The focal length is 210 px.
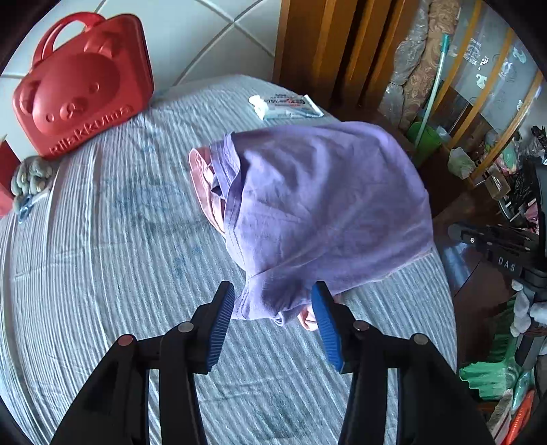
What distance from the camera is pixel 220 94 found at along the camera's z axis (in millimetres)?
346

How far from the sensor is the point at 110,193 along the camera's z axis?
22.8 cm

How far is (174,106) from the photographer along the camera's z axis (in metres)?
0.323

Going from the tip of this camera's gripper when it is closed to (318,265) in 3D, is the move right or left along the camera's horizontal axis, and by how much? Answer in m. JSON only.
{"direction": "right", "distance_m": 0.040}

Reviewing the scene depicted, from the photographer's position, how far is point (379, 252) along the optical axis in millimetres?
194

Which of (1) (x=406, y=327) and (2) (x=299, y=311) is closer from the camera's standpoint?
(2) (x=299, y=311)

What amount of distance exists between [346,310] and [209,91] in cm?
45.2

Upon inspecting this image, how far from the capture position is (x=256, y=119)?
310 mm

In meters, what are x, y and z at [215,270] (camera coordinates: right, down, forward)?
(-0.054, 0.037, 0.200)

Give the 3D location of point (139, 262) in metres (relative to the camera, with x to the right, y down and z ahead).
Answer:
(-0.142, 0.032, 0.194)

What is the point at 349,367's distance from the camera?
6.3cm

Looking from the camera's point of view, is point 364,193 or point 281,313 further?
point 364,193

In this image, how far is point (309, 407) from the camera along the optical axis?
145 mm

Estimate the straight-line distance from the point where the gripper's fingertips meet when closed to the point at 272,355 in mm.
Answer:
86

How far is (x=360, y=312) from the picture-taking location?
0.686ft

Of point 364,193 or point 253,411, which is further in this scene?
point 364,193

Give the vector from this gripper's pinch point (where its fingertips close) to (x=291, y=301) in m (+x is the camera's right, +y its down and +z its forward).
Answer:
(0.016, 0.019, 0.029)

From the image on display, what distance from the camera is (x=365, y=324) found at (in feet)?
0.249

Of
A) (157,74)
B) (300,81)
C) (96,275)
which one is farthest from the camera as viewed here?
(300,81)

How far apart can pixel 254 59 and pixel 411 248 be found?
678mm

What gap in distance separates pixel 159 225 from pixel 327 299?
0.655 feet

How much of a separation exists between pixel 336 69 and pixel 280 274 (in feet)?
2.257

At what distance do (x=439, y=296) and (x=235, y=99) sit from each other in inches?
18.89

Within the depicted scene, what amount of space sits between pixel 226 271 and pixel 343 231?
119 millimetres

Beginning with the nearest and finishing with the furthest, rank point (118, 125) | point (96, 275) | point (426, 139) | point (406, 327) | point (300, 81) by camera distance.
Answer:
point (96, 275) → point (406, 327) → point (118, 125) → point (300, 81) → point (426, 139)

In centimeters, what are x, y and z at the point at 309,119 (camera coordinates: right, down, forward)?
(6.5, -19.3, 32.1)

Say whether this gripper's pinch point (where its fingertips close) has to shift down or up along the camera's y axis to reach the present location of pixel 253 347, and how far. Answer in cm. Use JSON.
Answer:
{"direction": "down", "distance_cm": 7.0}
